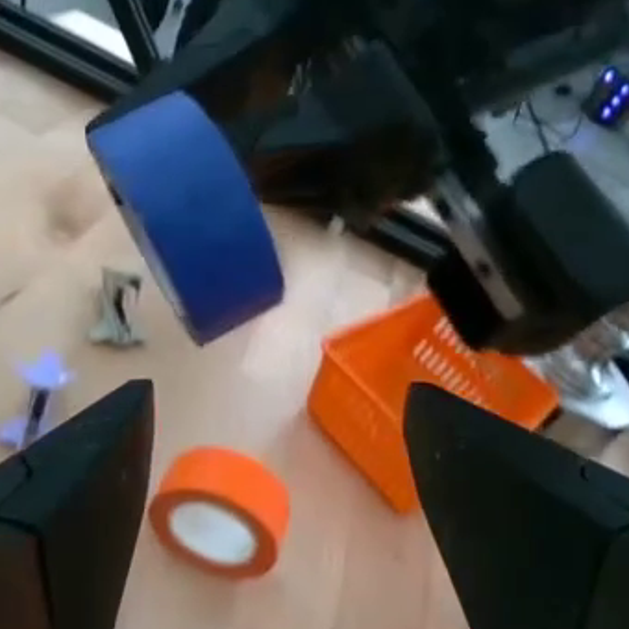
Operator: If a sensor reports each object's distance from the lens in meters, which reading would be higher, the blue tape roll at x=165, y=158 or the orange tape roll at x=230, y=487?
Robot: the orange tape roll
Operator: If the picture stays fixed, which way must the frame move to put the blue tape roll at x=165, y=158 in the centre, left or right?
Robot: left
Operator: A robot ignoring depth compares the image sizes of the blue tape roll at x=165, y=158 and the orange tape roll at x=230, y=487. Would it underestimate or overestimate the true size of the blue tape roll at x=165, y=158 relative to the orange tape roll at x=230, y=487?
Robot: overestimate
